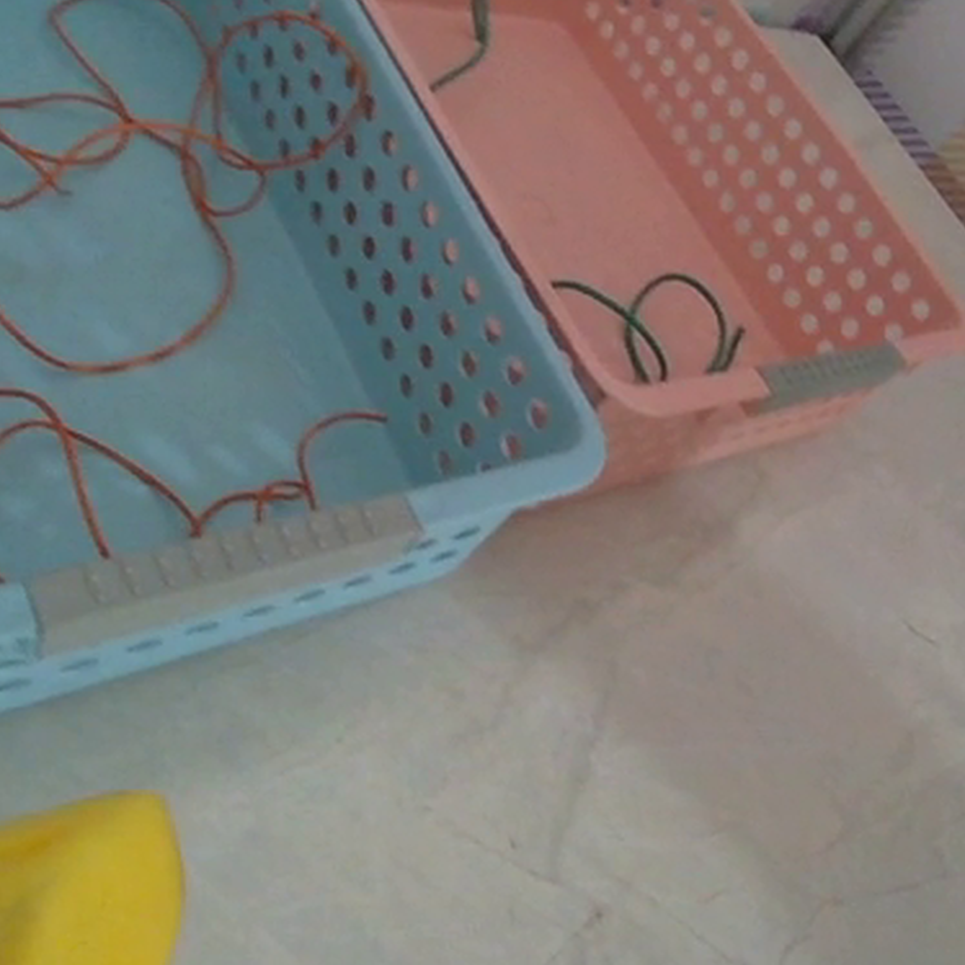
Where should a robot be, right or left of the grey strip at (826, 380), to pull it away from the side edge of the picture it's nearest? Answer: left
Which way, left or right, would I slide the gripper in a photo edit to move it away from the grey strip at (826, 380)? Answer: left
